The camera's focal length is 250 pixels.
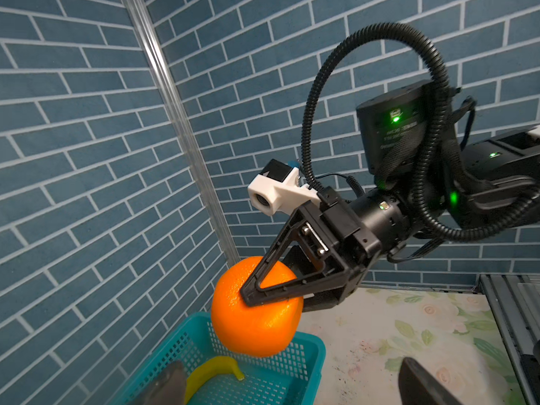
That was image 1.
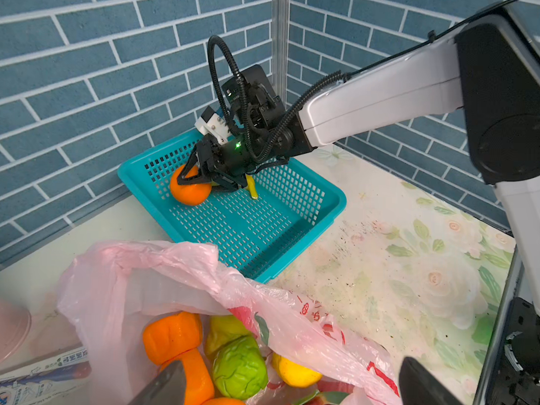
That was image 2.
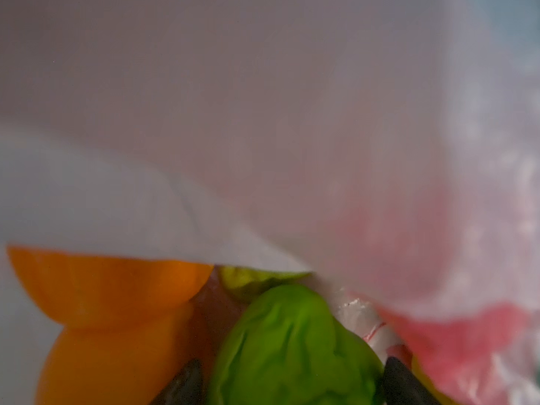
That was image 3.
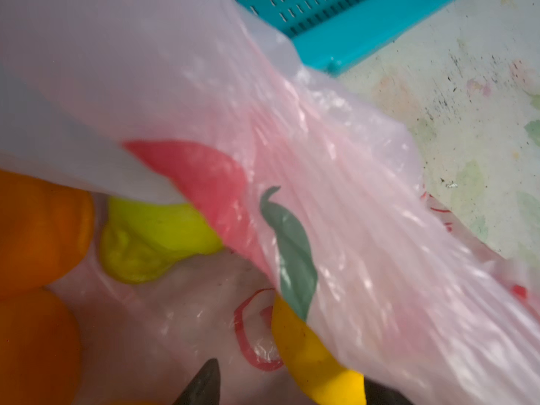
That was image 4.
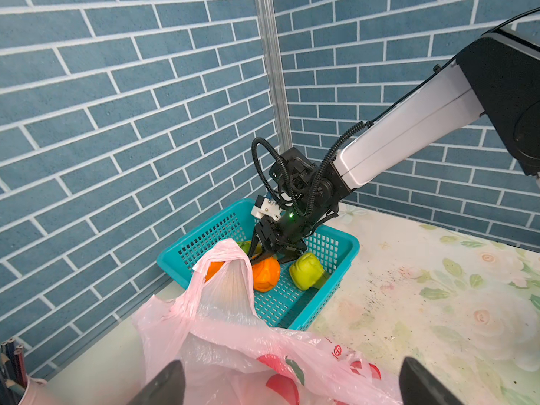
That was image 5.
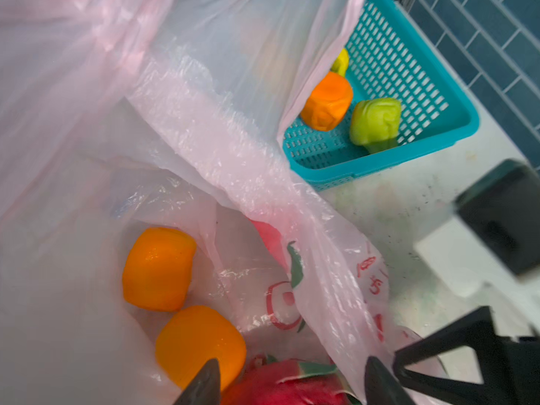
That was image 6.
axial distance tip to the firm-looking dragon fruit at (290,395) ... 1.9 inches.
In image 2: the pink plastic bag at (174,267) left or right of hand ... Left.
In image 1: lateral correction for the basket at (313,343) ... Right: 1.8 inches.
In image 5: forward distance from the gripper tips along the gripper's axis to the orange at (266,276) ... 13.7 inches.
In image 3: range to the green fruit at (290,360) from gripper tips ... 0.5 inches.
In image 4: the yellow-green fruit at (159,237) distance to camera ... 4.3 inches.
